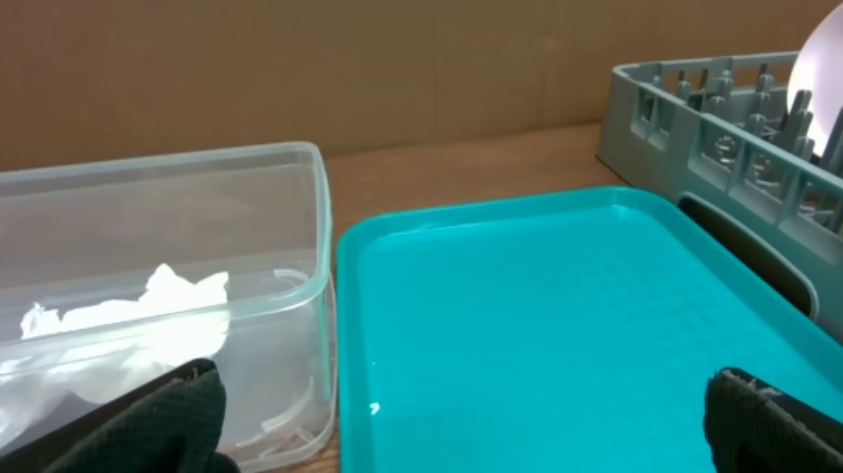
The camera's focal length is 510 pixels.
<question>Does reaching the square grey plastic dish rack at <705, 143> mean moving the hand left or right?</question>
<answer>Right</answer>
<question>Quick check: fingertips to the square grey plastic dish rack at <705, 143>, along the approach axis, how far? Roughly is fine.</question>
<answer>~34cm</answer>
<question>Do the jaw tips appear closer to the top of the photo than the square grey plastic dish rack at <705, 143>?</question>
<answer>No</answer>
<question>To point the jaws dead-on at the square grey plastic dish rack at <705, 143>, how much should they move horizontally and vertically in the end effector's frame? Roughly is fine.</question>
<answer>Right 20cm, then down 7cm</answer>
